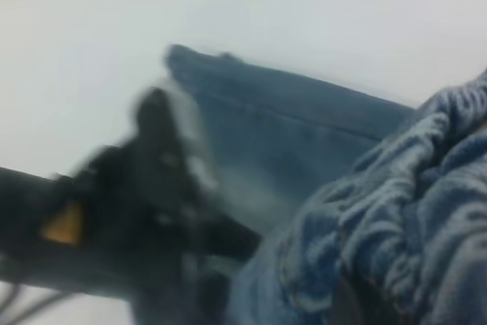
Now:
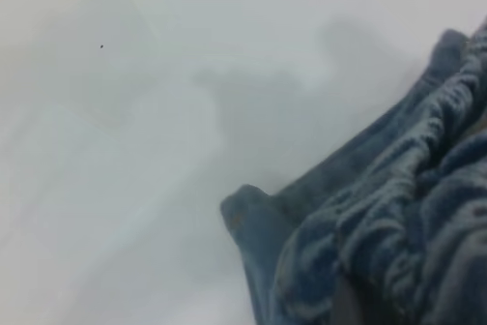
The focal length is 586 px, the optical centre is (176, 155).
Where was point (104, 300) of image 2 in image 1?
[43, 290]
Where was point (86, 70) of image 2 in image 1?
[17, 134]
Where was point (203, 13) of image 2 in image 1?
[88, 77]
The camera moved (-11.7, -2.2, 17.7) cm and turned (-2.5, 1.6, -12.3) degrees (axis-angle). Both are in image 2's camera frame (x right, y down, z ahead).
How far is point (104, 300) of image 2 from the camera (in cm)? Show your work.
Same point in image 1: (43, 290)
Lens distortion: small
Without the rotation = (43, 290) rotated by (2.5, -1.6, 12.3) degrees = (4, 231)
Disparity in x = 4 - 104 = -100 px
Pixels from centre = 4 - 176 = -172 px
Depth = (focal length * move right - pixels from centre * move ahead) / disparity = (586 * (-11.7) - (-172) * 17.7) / (-100) = (-6856.2 - (-3044.4)) / (-100) = -3811.8 / (-100) = 38.1 cm
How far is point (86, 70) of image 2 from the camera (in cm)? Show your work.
Same point in image 1: (17, 134)
Lens distortion: small
Without the rotation = (17, 134) rotated by (2.5, -1.6, 12.3) degrees = (10, 73)
Disparity in x = 10 - 86 = -76 px
Pixels from centre = 10 - 176 = -166 px
Depth = (focal length * move right - pixels from centre * move ahead) / disparity = (586 * (-11.7) - (-166) * 17.7) / (-76) = (-6856.2 - (-2938.2)) / (-76) = -3918 / (-76) = 51.6 cm
